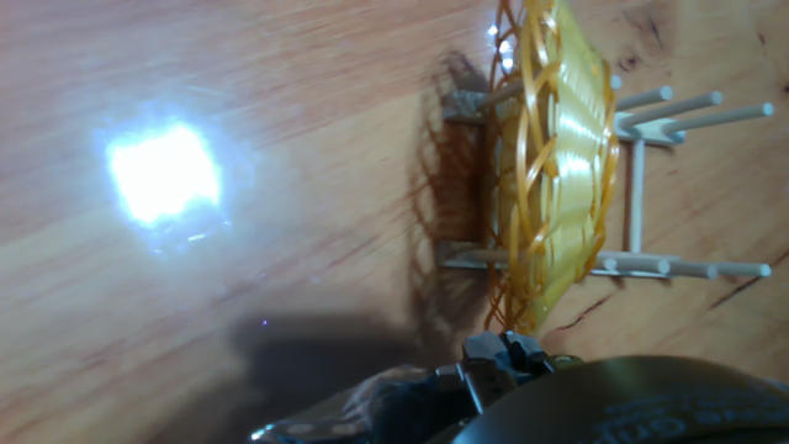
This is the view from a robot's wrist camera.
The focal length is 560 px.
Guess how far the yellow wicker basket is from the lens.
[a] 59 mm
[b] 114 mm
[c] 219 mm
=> c
